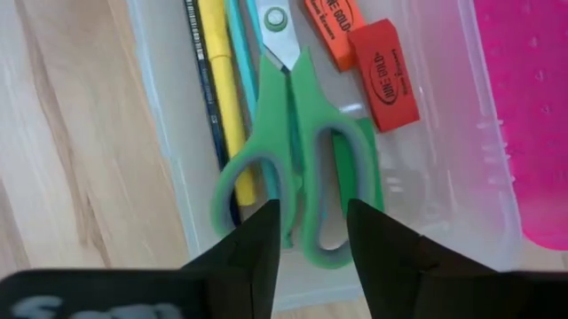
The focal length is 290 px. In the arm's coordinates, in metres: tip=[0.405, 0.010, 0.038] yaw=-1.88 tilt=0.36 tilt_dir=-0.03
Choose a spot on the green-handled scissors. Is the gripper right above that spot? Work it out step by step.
Green-handled scissors: at (293, 89)
Spot straight below the gripper: (313, 197)
Error right in the image ≈ -0.009 m
Error up in the image ≈ 0.052 m
Image right, in the arm's axes = (cos(yaw), sin(yaw)) = (cos(-1.88), sin(-1.88)) = (-0.304, -0.953)
Image up, in the arm's axes = (-sin(yaw), cos(yaw)) = (0.953, -0.304)
Move = error right × image right + error up × image up = -0.009 × (-0.304, -0.953) + 0.052 × (0.953, -0.304) = (0.052, -0.007) m
New position = tip + move = (0.405, 0.010) + (0.052, -0.007) = (0.457, 0.003) m
Length of the move = √(0.052² + (-0.007)²) = 0.052 m
Lined up (within 0.02 m)? 0.052 ≥ 0.02, so no
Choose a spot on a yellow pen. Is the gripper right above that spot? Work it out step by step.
Yellow pen: at (227, 97)
Spot straight below the gripper: (313, 197)
Error right in the image ≈ -0.043 m
Error up in the image ≈ 0.049 m
Image right, in the arm's axes = (cos(yaw), sin(yaw)) = (cos(-1.88), sin(-1.88)) = (-0.304, -0.953)
Image up, in the arm's axes = (-sin(yaw), cos(yaw)) = (0.953, -0.304)
Move = error right × image right + error up × image up = -0.043 × (-0.304, -0.953) + 0.049 × (0.953, -0.304) = (0.060, 0.026) m
New position = tip + move = (0.405, 0.010) + (0.060, 0.026) = (0.465, 0.036) m
Length of the move = √(0.060² + 0.026²) = 0.065 m
Lined up (within 0.02 m)? 0.065 ≥ 0.02, so no
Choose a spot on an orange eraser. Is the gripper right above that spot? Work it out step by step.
Orange eraser: at (335, 13)
Spot straight below the gripper: (313, 197)
Error right in the image ≈ 0.010 m
Error up in the image ≈ 0.089 m
Image right, in the arm's axes = (cos(yaw), sin(yaw)) = (cos(-1.88), sin(-1.88)) = (-0.304, -0.953)
Image up, in the arm's axes = (-sin(yaw), cos(yaw)) = (0.953, -0.304)
Move = error right × image right + error up × image up = 0.010 × (-0.304, -0.953) + 0.089 × (0.953, -0.304) = (0.082, -0.037) m
New position = tip + move = (0.405, 0.010) + (0.082, -0.037) = (0.487, -0.027) m
Length of the move = √(0.082² + (-0.037)²) = 0.090 m
Lined up (within 0.02 m)? 0.090 ≥ 0.02, so no
